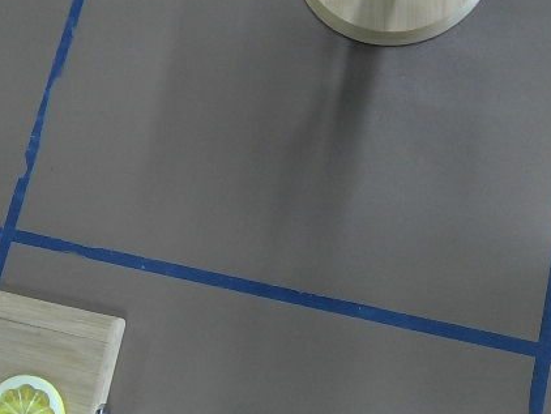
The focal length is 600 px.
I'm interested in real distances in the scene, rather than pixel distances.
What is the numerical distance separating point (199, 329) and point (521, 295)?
22.8 centimetres

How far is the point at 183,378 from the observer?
42.7 cm

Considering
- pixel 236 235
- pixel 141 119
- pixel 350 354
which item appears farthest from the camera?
pixel 141 119

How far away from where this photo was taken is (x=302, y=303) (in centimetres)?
43.0

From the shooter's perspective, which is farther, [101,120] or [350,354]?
[101,120]

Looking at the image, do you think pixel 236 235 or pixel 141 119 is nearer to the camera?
pixel 236 235

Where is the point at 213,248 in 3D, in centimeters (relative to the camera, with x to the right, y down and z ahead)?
(-4.6, 3.1, 44.6)

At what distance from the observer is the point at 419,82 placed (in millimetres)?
458

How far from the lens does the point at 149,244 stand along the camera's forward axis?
0.452 m

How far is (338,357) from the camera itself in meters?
0.419

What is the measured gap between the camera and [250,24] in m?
0.484

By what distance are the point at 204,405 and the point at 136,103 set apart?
237 mm

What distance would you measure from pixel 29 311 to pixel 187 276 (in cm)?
11.7

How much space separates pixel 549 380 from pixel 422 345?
85 mm

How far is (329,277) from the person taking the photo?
0.432 metres

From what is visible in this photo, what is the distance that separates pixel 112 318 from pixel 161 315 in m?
0.034

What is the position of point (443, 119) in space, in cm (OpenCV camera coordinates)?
(12.4, -6.4, 44.9)

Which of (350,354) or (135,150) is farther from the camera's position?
(135,150)

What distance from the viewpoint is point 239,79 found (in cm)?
47.5

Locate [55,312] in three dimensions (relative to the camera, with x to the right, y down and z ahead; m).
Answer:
(-0.159, 0.077, 0.433)

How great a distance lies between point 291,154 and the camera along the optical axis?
45.6cm

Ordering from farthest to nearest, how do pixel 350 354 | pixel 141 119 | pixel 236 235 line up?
pixel 141 119
pixel 236 235
pixel 350 354

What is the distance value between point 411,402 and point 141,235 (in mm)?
229
